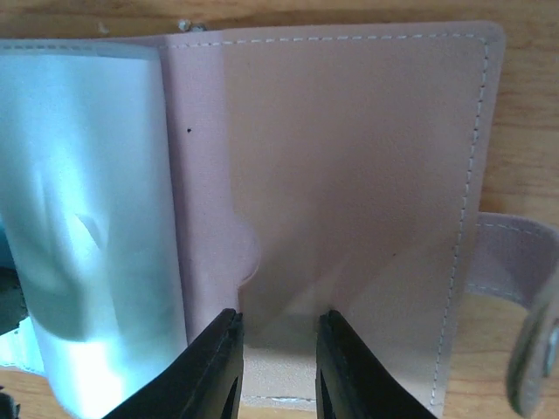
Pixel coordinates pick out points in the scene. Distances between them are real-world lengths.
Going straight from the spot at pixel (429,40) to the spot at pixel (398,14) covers 0.9 cm.
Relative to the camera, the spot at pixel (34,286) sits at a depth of 8.4 cm.
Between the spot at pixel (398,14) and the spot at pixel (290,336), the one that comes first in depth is the spot at pixel (398,14).
